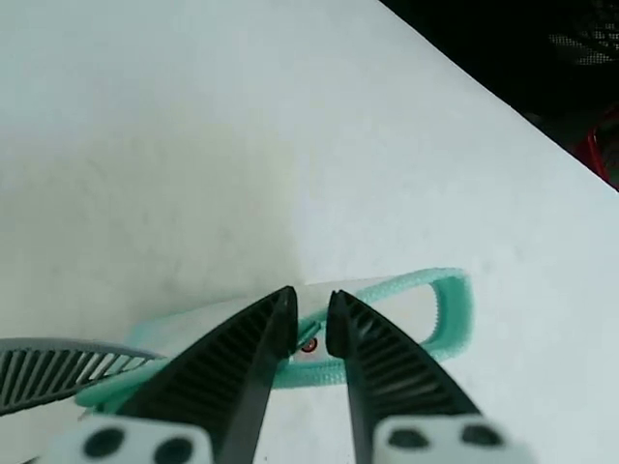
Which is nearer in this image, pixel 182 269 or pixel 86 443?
pixel 86 443

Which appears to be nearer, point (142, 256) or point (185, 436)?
point (185, 436)

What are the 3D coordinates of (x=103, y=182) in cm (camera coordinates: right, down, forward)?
(-15.5, -3.6, 31.6)

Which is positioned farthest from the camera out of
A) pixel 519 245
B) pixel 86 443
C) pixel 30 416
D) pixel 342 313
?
pixel 519 245

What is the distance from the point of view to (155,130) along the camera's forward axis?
332 millimetres

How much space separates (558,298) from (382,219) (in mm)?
166

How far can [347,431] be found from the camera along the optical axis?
0.316 m

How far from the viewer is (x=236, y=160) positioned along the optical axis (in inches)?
13.35

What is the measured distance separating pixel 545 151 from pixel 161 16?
0.350m

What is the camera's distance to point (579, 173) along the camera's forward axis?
400 mm

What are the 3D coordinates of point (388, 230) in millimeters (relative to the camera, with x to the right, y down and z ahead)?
(57, -1, 352)

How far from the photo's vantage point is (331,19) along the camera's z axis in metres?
0.383

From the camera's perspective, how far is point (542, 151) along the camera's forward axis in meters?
0.397

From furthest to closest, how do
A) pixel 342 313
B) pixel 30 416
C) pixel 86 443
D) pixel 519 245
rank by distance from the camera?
pixel 519 245 > pixel 30 416 > pixel 342 313 > pixel 86 443

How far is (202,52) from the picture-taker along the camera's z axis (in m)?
0.353

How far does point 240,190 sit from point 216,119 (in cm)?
6.1

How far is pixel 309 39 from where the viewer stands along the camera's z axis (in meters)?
0.375

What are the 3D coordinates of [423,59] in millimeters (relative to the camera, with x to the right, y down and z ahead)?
(94, -155, 392)

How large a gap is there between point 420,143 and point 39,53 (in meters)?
0.307

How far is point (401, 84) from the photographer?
1.256 feet

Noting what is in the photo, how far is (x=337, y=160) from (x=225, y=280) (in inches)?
5.14

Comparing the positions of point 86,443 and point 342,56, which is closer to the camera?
point 86,443

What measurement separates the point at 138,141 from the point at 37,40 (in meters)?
0.111
